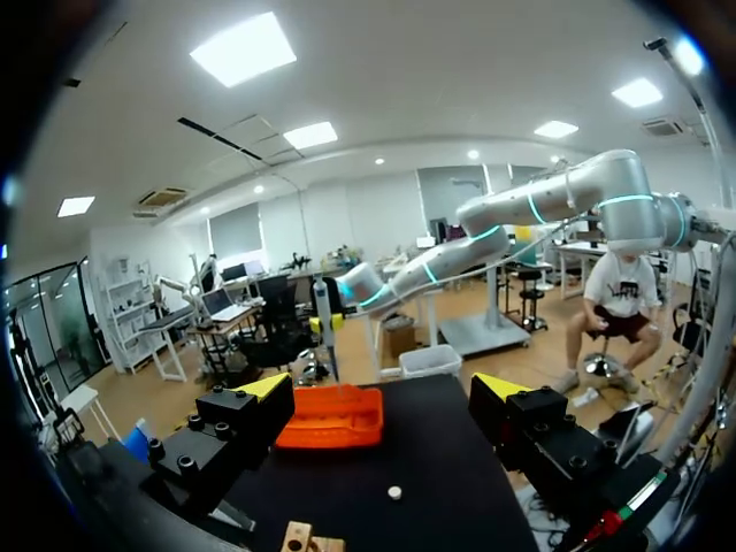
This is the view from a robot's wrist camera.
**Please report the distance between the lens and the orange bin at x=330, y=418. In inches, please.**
From the lens, the orange bin at x=330, y=418 is about 23.1 inches away.

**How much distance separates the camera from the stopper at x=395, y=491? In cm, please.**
From where the picture was taken, the stopper at x=395, y=491 is about 32.0 centimeters away.

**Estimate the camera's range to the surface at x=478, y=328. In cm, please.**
The surface at x=478, y=328 is at a depth of 239.3 centimeters.

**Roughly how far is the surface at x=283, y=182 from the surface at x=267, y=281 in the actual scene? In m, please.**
The vector from the surface at x=283, y=182 to the surface at x=267, y=281 has a length of 1.881 meters.

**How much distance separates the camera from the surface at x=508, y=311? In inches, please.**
The camera sees the surface at x=508, y=311 at a depth of 111.2 inches.

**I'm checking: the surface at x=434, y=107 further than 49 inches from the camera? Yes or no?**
Yes

